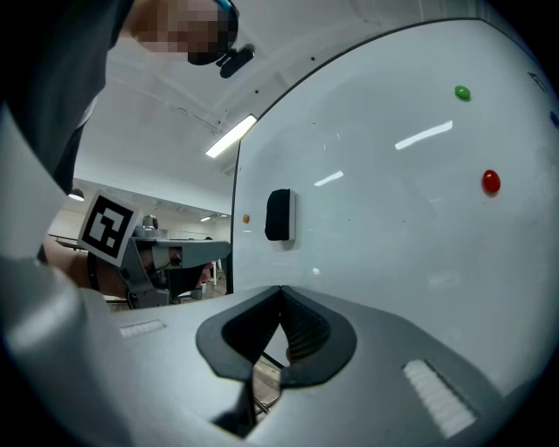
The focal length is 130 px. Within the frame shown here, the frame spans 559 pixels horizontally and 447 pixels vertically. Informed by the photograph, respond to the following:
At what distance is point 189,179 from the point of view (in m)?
2.922

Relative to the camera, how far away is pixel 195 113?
5.997 feet

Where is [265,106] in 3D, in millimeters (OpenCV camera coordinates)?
(-297, -2096, 1938)

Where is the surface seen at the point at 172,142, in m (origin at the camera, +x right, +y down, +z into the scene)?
(-2.637, -1.897, 2.360)

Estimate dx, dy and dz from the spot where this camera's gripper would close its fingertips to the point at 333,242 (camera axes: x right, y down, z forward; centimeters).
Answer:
(9.7, -1.6, 11.2)

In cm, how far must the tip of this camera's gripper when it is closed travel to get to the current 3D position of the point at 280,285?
21.1

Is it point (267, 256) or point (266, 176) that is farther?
point (266, 176)

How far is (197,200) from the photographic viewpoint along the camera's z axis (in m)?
3.129

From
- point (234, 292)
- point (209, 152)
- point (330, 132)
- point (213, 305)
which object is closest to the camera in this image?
point (213, 305)

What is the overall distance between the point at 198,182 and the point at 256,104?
2.403 meters

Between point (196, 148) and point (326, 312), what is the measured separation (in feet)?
12.748

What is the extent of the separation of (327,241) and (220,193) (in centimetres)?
394.0

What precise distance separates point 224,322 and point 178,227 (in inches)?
207.18

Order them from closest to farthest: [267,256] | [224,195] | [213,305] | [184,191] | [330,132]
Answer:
[213,305] < [330,132] < [267,256] < [184,191] < [224,195]

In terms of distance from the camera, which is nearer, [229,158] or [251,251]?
[251,251]

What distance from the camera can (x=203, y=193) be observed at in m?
3.246

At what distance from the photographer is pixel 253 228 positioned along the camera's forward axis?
0.402 meters

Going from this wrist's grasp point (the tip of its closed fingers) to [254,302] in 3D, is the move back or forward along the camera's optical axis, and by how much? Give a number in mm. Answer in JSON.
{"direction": "back", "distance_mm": 29}

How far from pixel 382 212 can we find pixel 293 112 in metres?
0.383

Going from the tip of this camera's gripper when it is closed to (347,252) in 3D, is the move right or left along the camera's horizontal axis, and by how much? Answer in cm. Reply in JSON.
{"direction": "right", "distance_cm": 11.4}

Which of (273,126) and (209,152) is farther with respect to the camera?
(209,152)

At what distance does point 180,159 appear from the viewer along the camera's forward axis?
2.697 metres

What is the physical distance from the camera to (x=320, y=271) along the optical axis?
22.8 centimetres

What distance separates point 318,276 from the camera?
22.9 cm

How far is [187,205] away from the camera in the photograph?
9.628 feet

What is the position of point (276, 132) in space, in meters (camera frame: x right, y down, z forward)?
(-0.016, -0.289, 0.381)

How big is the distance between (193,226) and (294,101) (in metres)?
5.132
